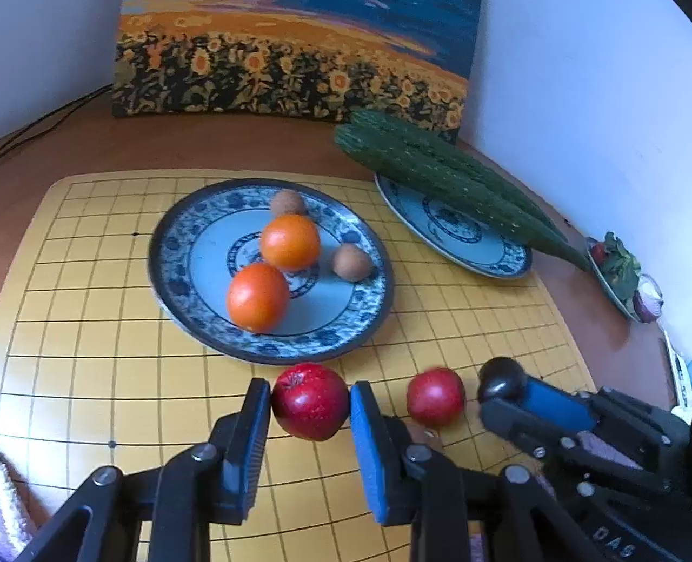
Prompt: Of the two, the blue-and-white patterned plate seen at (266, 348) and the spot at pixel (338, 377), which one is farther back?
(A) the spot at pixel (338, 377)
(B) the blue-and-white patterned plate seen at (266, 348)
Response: B

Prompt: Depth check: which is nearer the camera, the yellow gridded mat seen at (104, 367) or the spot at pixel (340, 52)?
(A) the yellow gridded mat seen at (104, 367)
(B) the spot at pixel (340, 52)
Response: A

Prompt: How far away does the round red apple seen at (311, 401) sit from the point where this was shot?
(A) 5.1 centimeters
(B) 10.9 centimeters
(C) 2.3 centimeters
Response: B

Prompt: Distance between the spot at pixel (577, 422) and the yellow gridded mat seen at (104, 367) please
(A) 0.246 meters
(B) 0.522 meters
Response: A

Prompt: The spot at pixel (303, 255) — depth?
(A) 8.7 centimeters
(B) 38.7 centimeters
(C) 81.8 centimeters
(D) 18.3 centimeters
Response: D

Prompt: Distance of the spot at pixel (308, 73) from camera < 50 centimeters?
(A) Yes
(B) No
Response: A

